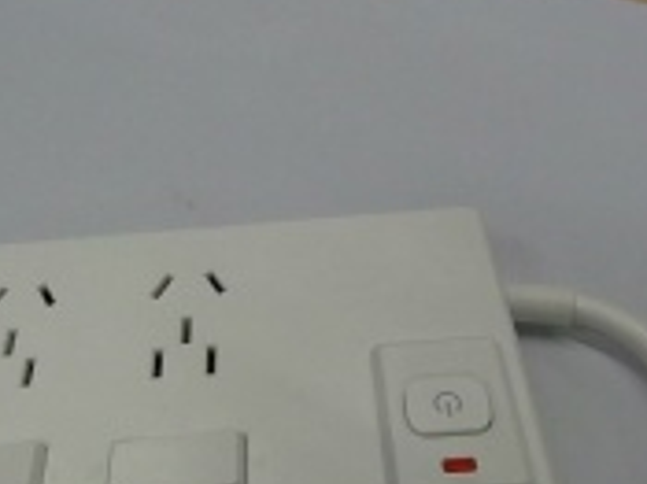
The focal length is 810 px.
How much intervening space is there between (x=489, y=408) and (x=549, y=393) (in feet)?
0.13

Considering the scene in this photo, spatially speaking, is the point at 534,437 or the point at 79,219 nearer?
the point at 534,437

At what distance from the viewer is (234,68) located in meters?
0.30

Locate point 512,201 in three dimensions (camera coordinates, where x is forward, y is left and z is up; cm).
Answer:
(24.9, -5.7, 1.3)

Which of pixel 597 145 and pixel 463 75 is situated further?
pixel 463 75

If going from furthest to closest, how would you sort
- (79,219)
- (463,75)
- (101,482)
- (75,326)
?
1. (463,75)
2. (79,219)
3. (75,326)
4. (101,482)

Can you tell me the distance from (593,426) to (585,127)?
111 mm

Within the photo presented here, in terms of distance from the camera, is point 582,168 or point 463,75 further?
point 463,75

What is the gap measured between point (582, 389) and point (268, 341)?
0.260ft

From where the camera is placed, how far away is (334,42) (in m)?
0.31

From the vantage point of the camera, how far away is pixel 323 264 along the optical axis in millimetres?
204

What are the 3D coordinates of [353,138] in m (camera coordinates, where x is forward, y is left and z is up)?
(0.272, -0.010, 0.035)

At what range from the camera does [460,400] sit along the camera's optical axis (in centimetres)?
17.3

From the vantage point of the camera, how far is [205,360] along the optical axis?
0.19 meters

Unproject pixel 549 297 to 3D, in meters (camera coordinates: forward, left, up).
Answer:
(0.210, -0.057, -0.014)

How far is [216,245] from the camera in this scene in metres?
0.21

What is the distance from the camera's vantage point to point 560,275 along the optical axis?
9.01 inches

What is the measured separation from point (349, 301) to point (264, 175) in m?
0.08

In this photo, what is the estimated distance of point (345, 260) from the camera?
20.5cm

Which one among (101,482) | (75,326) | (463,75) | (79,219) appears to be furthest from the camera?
(463,75)

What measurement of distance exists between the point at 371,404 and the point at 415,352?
16 mm

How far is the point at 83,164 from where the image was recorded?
27.2 centimetres
